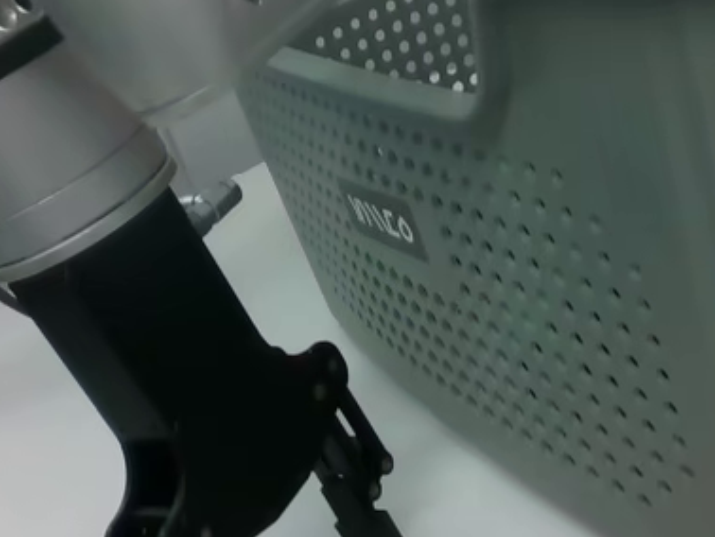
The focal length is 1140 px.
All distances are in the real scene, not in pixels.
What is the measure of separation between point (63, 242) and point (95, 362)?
0.108 ft

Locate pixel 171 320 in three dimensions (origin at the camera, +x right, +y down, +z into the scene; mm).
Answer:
(-45, 13, 274)

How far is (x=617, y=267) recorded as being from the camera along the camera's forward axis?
269 millimetres

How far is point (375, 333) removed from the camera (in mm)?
466

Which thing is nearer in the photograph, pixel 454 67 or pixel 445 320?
pixel 445 320

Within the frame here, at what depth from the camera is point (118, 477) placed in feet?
1.63

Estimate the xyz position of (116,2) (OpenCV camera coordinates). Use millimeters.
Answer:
(-46, -50, 220)

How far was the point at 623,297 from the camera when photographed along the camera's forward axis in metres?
0.27

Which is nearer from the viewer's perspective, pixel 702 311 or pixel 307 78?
pixel 702 311

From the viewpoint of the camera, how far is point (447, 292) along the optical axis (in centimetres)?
36.1

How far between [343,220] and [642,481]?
0.16m

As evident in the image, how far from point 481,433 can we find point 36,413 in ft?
0.87

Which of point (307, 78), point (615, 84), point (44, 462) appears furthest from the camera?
point (44, 462)

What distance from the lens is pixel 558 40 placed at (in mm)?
238

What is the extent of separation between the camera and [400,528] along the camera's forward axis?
1.326 ft

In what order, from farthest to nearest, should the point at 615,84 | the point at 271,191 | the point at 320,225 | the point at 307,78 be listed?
1. the point at 271,191
2. the point at 320,225
3. the point at 307,78
4. the point at 615,84

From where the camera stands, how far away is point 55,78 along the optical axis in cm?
24.2

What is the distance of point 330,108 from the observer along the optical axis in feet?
1.22

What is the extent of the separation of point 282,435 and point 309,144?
0.14 meters

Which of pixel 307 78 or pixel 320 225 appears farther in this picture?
pixel 320 225

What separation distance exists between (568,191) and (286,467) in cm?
10.5

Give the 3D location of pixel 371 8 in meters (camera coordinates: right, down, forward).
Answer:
(0.007, -0.122, 0.541)

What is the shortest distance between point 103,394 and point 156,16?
0.325ft
